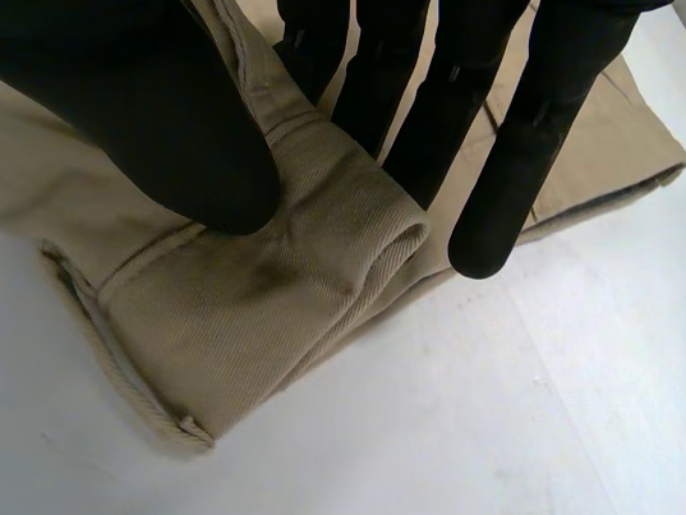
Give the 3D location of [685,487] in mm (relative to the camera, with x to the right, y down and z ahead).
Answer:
(153, 103, 229)

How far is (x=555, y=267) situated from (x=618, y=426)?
0.236 ft

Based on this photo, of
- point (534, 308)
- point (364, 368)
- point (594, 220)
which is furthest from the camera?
point (594, 220)

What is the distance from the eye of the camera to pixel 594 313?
0.238 m

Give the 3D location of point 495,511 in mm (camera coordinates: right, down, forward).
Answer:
(49, 82, 162)

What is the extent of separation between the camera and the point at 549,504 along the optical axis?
0.177 meters

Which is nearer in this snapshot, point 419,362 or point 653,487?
point 419,362

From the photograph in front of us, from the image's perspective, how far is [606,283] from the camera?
0.255 meters

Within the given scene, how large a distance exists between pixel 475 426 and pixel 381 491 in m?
0.045

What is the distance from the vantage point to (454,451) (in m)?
0.161

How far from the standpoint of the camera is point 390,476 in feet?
0.477

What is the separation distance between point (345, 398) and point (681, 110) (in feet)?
1.475

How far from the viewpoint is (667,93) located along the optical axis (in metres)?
0.439

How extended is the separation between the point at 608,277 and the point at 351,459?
183 mm

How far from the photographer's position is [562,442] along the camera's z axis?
192 millimetres

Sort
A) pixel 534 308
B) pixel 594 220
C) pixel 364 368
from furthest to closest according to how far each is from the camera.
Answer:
pixel 594 220
pixel 534 308
pixel 364 368

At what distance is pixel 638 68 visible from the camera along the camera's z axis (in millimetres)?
417

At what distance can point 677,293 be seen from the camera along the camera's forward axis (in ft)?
0.981

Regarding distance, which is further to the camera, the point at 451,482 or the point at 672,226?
the point at 672,226

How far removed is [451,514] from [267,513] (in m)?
0.058

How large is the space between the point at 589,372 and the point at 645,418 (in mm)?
41

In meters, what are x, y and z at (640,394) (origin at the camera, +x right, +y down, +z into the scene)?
(0.137, 0.063, 0.236)

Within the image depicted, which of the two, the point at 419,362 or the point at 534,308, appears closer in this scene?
the point at 419,362
